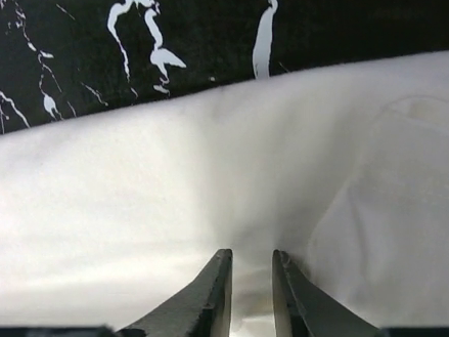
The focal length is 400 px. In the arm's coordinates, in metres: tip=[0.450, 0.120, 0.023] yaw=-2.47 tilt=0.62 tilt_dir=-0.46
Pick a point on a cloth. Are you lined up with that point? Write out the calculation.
Cloth: pixel (80, 221)
Spot straight below the gripper: (253, 257)
Offset right in the image ≈ -0.076 m
Offset up in the image ≈ 0.008 m
Image right, in the arm's axes = (cos(yaw), sin(yaw)) = (cos(-2.47), sin(-2.47)) = (-0.783, -0.622)
Image up, in the arm's axes = (-sin(yaw), cos(yaw)) = (0.622, -0.783)
Move = offset right × image right + offset up × image up = -0.076 × (-0.783, -0.622) + 0.008 × (0.622, -0.783) = (0.064, 0.041) m
Target = tip + move = (0.450, 0.120) + (0.064, 0.041) = (0.514, 0.161) m
Length of the move = √(0.064² + 0.041²) = 0.076 m
Lined up (within 0.02 m)? 0.076 ≥ 0.02, so no
